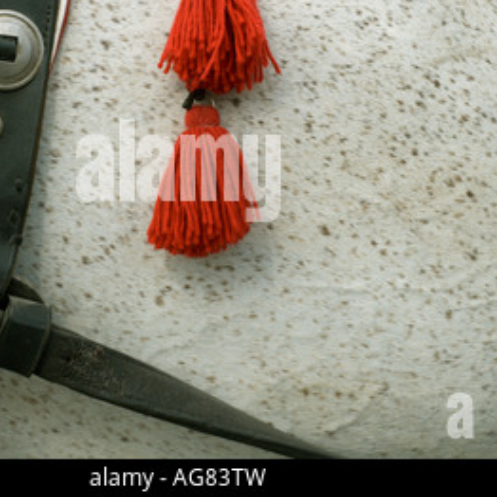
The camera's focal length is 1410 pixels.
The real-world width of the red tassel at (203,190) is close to 4.7 cm.
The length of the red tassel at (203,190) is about 7.2 cm.
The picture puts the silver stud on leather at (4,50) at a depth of 68.5 cm.
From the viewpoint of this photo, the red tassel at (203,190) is 69.0 cm away.
